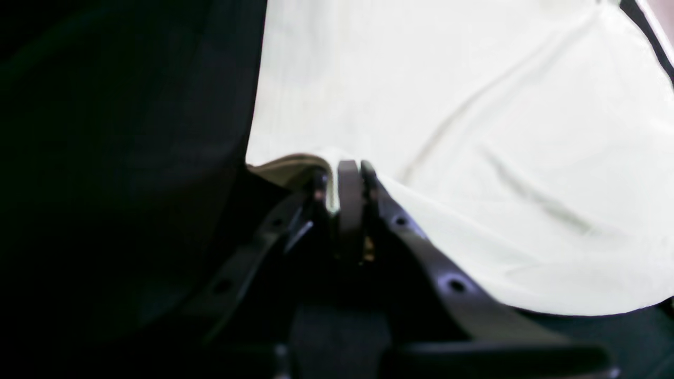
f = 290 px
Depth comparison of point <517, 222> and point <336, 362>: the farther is point <517, 222>.
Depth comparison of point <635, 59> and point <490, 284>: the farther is point <635, 59>.
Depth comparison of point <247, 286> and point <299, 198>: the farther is point <299, 198>.
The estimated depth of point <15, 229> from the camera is 17.1 centimeters.
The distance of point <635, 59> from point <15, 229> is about 69.2 centimeters.
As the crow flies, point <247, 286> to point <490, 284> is 20.6 centimeters.
